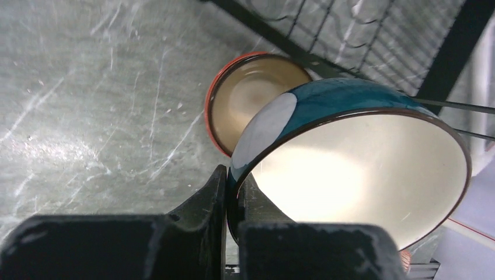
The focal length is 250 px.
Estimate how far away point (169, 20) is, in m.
0.26
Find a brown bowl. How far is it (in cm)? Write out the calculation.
Location: (262, 74)
Edge pixels: (207, 130), (285, 57)
Span in pixels = sqrt((285 - 207)**2 + (130 - 57)**2) = 107 px
True span ~ 9.8 cm
Depth = focal length * true span / span in pixels = 250 * 9.8 / 107 = 22.9 cm
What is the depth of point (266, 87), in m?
0.25
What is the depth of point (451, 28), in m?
0.41
